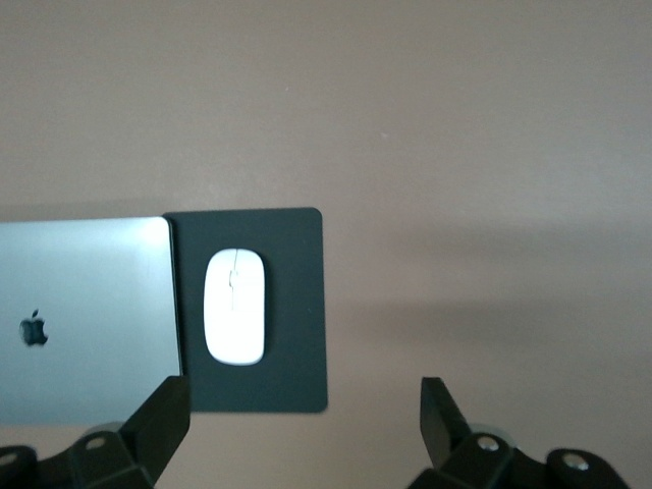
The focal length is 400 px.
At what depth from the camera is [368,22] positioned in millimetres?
364

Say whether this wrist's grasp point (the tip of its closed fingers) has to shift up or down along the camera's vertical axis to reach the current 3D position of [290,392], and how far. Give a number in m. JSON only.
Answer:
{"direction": "down", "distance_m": 0.083}

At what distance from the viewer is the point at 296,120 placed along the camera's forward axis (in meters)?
0.376

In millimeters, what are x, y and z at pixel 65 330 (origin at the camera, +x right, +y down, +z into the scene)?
(-267, 83, 397)

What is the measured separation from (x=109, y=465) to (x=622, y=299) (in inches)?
17.07

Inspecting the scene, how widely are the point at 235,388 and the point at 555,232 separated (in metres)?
0.349

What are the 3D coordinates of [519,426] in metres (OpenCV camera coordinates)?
(0.188, 0.176, 0.388)

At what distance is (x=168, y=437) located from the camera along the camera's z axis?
0.433 ft

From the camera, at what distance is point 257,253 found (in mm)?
388

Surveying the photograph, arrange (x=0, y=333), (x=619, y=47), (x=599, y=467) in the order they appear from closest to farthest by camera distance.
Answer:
(x=599, y=467)
(x=619, y=47)
(x=0, y=333)

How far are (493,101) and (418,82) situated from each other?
0.236 ft

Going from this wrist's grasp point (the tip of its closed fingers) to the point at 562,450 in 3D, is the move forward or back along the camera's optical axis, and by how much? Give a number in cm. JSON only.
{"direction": "back", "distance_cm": 6.2}

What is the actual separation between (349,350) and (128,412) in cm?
23.6

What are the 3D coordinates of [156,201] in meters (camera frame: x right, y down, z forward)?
(-0.172, -0.047, 0.390)

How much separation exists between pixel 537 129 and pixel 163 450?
385 millimetres

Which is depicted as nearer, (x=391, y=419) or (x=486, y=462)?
(x=486, y=462)

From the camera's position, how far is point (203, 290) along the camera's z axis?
1.296 ft

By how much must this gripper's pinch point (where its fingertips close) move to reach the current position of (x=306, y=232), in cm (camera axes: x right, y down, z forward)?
(-1.2, -7.8, 22.0)

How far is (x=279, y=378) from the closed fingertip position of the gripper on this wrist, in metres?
0.247

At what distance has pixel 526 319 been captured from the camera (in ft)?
1.244

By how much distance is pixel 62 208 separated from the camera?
1.301 feet

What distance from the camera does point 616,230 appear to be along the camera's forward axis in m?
0.368

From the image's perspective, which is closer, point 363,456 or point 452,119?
point 452,119

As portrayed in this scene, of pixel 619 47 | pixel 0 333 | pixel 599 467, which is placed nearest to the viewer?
pixel 599 467

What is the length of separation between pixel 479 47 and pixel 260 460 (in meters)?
0.459

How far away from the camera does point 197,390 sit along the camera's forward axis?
405 millimetres
